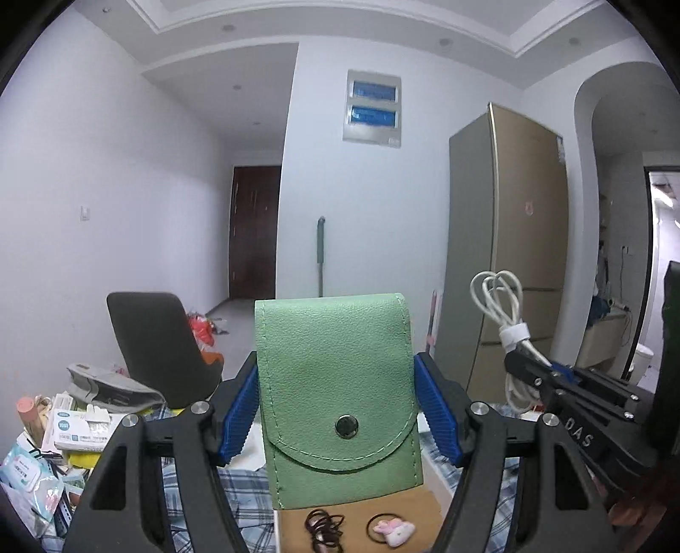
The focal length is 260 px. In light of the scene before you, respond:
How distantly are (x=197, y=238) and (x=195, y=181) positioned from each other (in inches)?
27.19

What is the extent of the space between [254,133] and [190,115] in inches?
42.39

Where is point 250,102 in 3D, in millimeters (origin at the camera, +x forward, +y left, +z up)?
(2026, 895, 1851)

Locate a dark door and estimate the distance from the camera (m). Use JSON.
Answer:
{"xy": [252, 232], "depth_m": 3.820}

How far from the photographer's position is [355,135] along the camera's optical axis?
125.4 cm

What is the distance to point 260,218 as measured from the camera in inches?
149.03

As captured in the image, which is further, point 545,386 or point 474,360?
point 474,360

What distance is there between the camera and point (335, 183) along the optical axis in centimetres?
130.3

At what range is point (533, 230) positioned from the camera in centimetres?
89.8

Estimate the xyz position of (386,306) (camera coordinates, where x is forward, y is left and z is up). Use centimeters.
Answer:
(11.5, -2.1, -0.9)

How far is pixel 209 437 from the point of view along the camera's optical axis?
62mm

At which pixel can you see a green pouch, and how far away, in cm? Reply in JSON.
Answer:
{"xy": [337, 383], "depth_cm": 10.1}

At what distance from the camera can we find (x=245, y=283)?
3.960 m

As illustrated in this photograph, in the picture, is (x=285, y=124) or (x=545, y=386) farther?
(x=285, y=124)

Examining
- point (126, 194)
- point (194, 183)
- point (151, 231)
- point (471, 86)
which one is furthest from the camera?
point (194, 183)

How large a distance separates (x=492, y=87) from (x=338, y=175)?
4.602 ft

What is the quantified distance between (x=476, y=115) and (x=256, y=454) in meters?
1.960

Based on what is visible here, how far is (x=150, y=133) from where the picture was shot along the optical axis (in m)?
1.449

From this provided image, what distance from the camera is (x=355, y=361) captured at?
10.5cm

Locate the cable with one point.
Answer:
(503, 306)

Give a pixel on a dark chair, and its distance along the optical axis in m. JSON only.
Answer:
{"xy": [157, 345], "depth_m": 0.755}
